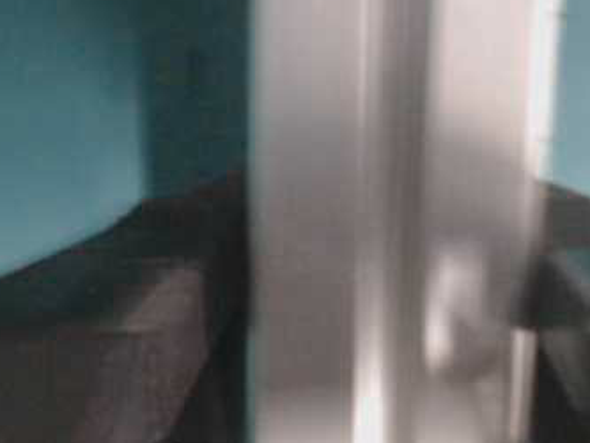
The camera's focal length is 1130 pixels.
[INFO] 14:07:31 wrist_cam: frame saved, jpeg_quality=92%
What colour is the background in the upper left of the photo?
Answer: Teal blue
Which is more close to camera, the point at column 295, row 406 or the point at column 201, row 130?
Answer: point at column 295, row 406
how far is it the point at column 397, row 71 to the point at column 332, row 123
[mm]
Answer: 9
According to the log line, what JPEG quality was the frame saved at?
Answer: 92%
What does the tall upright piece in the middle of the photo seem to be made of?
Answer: It seems to be made of metal.
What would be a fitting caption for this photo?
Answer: A blurry close-up of an upright silvery post in front of a teal background.
